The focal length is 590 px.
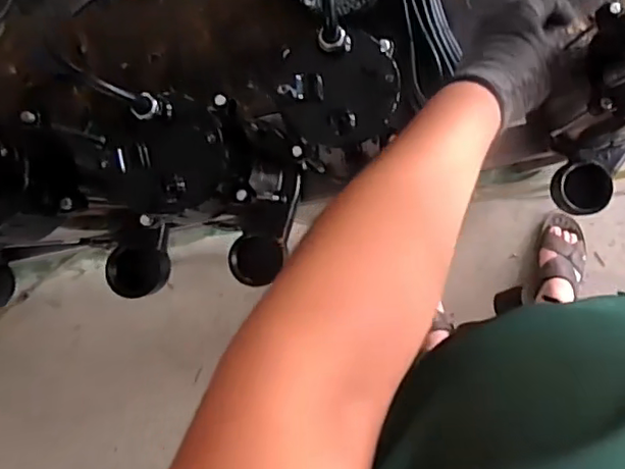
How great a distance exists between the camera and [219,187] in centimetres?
43.0

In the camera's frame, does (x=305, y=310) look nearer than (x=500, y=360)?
Yes

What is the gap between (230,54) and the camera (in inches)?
25.50

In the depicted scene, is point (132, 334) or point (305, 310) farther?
point (132, 334)

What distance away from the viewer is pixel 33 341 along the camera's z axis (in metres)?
1.451

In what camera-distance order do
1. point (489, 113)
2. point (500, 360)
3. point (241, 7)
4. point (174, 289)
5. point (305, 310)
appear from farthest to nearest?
point (174, 289), point (241, 7), point (489, 113), point (500, 360), point (305, 310)

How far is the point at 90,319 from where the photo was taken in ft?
4.660

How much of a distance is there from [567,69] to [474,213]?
803 mm

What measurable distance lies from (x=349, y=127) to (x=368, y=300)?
146 mm

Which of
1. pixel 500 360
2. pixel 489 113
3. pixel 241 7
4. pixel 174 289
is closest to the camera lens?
pixel 500 360

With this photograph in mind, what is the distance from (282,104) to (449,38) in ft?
0.836

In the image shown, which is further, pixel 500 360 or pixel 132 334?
pixel 132 334

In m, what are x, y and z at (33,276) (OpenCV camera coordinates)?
(-0.637, 0.088, 1.481)

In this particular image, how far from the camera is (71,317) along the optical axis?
140.0 centimetres

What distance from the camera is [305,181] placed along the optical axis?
0.620 meters

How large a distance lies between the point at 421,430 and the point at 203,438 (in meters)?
0.129

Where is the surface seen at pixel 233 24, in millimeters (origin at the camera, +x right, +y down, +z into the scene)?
(-84, -233, 646)

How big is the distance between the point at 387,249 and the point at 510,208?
3.609 ft

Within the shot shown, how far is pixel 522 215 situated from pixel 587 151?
79.5 centimetres

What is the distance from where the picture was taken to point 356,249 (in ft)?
1.034

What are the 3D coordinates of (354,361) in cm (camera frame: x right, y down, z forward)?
(2.2, 6.0, 29.5)

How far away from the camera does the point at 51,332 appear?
56.61 inches

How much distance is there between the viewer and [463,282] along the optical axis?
133.8cm
